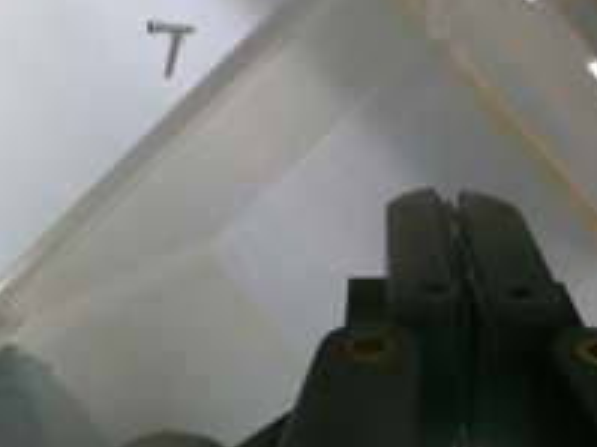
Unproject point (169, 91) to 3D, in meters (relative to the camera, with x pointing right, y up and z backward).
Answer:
(-0.068, 0.072, -0.363)

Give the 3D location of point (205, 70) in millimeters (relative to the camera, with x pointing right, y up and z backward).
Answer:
(-49, 83, -359)

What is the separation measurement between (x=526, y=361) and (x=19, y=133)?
1.174 ft

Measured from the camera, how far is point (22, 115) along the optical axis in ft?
1.240

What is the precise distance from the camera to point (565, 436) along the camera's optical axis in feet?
0.215

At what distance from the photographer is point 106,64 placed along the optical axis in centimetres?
36.8

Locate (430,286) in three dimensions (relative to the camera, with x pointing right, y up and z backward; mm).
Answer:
(17, -8, -82)

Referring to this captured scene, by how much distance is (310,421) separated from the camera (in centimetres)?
6.1

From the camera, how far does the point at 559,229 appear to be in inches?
13.30

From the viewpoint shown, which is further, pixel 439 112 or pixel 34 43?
pixel 34 43

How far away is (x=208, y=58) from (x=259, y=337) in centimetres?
15.2

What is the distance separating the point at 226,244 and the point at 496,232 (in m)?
0.285

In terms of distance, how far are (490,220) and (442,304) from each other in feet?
0.082

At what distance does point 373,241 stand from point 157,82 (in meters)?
0.145

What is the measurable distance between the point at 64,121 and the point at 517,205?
0.824 ft

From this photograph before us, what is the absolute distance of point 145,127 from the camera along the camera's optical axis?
368 mm

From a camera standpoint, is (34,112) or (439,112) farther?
(34,112)

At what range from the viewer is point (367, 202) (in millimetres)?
353

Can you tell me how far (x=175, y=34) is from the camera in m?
0.360

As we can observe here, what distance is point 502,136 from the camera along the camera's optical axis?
1.107 ft
